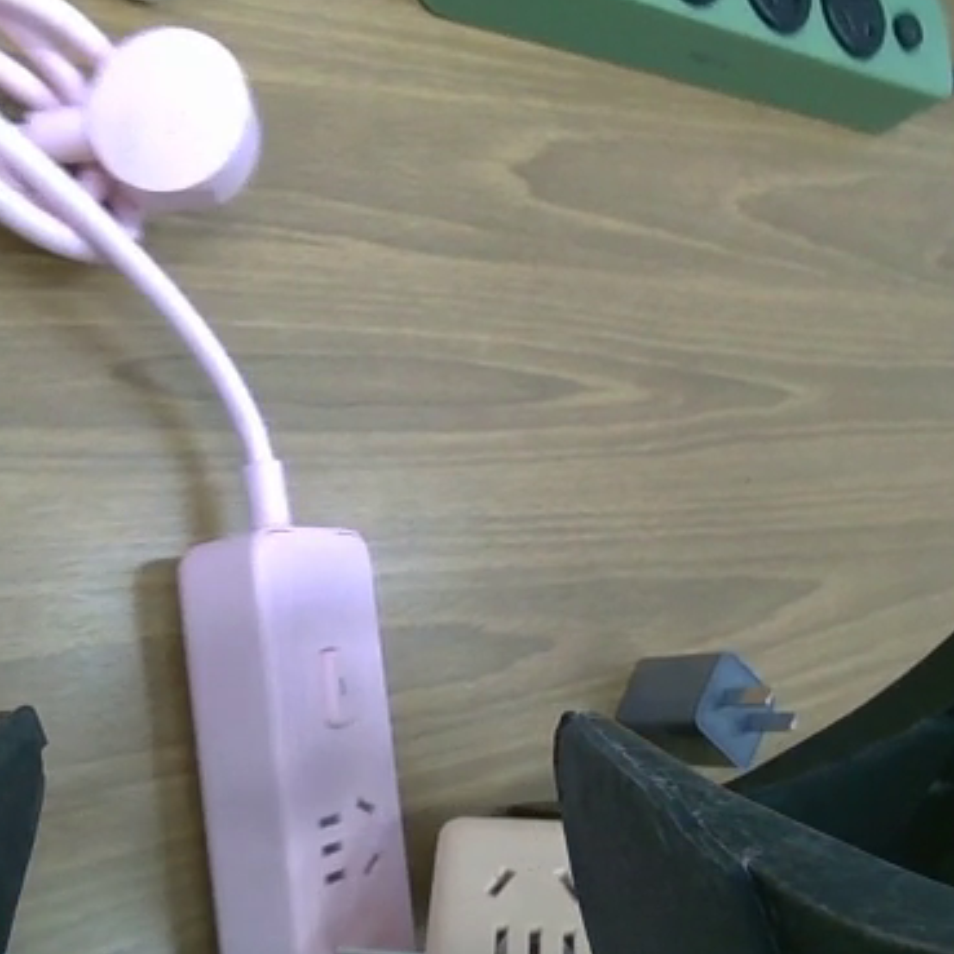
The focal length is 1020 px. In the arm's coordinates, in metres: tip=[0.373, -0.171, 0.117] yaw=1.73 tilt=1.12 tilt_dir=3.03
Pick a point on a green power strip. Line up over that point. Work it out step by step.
Green power strip: at (857, 55)
Where the gripper would land: (101, 750)
Error right in the picture: about 0.262 m
Error up in the picture: about 0.259 m
Picture right, in the arm's axes = (cos(yaw), sin(yaw)) = (cos(1.73), sin(1.73)) = (-0.159, 0.987)
Picture up, in the arm's axes = (-sin(yaw), cos(yaw)) = (-0.987, -0.159)
Move = error right * picture right + error up * picture up = 0.262 * (-0.159, 0.987) + 0.259 * (-0.987, -0.159) = (-0.297, 0.217) m
New position = tip + move = (0.373, -0.171) + (-0.297, 0.217) = (0.076, 0.046) m
Distance to move = sqrt((-0.297)^2 + 0.217^2) = 0.368 m
Lined up before the move (within 0.02 m)? 0.368 >= 0.02, so no
